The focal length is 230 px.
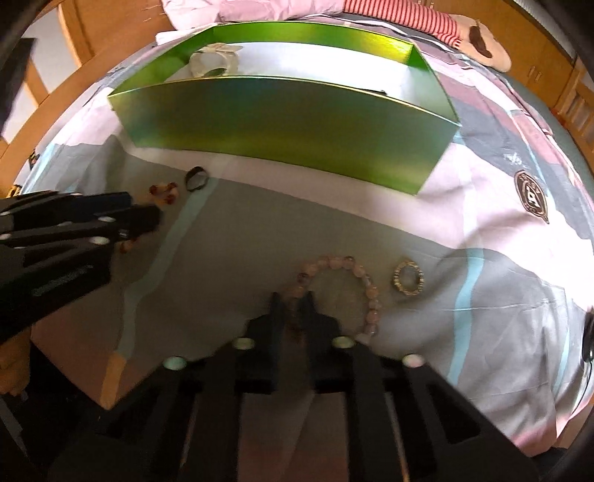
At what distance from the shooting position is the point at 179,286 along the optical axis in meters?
0.127

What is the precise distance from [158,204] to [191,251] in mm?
55

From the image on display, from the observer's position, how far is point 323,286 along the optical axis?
0.419 feet

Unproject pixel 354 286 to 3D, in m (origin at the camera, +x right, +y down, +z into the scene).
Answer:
(0.035, 0.026, 0.127)

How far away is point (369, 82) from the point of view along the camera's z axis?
22.8cm

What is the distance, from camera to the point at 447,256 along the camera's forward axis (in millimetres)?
133

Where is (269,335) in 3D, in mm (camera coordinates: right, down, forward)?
(-9, 35, 80)

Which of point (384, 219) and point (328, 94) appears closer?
point (328, 94)

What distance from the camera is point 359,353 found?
0.219ft

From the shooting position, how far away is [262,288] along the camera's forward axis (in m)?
0.128

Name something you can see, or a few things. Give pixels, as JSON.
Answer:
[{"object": "pink bead bracelet", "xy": [356, 282]}]

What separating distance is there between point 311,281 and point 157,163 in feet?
0.550

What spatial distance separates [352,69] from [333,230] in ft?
0.786

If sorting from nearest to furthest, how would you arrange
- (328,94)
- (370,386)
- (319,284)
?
(370,386) → (328,94) → (319,284)

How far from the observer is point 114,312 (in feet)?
0.386

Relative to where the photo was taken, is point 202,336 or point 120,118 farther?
point 120,118

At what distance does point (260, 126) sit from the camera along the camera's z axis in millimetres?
136

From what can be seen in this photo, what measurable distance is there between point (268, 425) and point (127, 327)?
108 millimetres
